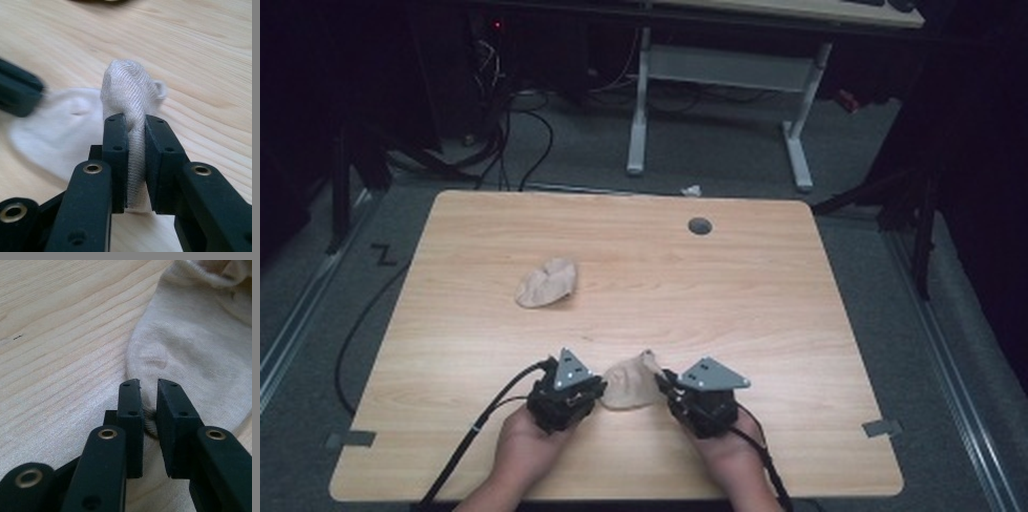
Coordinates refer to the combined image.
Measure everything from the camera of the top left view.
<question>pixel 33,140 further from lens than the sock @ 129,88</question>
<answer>Yes</answer>
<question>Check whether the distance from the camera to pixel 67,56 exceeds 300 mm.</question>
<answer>No</answer>
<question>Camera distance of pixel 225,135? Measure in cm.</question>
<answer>Maybe 17.1 cm.</answer>
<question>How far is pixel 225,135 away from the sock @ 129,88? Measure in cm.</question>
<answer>The distance is about 10.3 cm.</answer>
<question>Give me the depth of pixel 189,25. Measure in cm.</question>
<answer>It's about 26.9 cm away.</answer>
